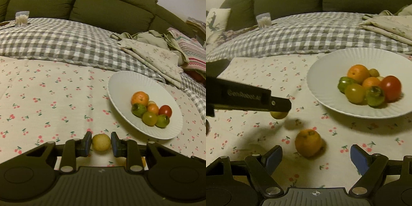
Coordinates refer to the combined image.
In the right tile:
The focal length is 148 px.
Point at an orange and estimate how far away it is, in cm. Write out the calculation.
Position in the image: (309, 143)
Edge pixels: (298, 132), (318, 153)
Size in pixels = √((318 − 298)² + (153 − 132)²) = 29 px
Physical size ≈ 3.6 cm
Depth = focal length × physical size / size in pixels = 148 × 3.6 / 29 = 18.4 cm
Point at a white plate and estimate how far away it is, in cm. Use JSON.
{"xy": [411, 68], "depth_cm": 23.4}
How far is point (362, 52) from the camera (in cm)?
30.2
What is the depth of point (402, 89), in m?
0.22
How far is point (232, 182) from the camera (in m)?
0.06
